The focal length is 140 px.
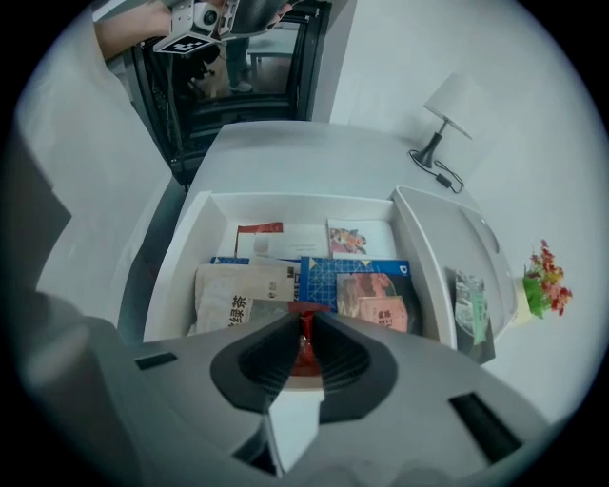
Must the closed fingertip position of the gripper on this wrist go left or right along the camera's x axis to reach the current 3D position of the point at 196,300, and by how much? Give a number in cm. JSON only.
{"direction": "left", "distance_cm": 9.3}

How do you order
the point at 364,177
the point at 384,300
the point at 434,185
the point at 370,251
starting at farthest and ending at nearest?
the point at 434,185
the point at 364,177
the point at 370,251
the point at 384,300

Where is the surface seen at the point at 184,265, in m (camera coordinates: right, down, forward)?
(-0.107, 0.022, 0.103)

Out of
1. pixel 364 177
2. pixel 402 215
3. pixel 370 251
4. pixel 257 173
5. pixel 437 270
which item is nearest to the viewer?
pixel 437 270

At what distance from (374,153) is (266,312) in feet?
1.637

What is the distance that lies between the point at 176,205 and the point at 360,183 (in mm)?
380

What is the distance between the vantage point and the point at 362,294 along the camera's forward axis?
0.372ft

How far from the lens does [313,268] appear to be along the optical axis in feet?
0.404

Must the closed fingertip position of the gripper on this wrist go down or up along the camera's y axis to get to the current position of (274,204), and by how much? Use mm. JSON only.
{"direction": "up", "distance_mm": 94}

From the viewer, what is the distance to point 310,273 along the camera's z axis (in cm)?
12.2

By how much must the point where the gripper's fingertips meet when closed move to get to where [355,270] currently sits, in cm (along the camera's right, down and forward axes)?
(5.3, -2.5, 2.0)

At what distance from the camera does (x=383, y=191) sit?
27.9 centimetres

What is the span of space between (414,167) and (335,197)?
467 millimetres

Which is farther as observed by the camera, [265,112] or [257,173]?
[265,112]

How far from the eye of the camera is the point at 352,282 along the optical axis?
0.119 metres

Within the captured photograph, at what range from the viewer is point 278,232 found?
172mm

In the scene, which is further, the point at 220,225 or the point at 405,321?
the point at 220,225

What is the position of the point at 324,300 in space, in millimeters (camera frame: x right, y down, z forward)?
(16, 50, 115)

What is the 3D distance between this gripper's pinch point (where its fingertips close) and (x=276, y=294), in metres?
0.020

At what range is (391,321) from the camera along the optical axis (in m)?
0.103

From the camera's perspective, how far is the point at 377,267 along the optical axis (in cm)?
13.0

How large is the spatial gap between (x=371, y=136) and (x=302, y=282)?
655mm

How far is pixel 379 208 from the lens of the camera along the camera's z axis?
0.159m

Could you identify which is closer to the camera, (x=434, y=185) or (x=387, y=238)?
(x=387, y=238)

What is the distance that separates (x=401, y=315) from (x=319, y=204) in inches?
5.42

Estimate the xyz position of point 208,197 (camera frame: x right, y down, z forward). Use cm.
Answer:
(-10.7, -4.8, 13.7)

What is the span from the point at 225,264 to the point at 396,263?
171 mm
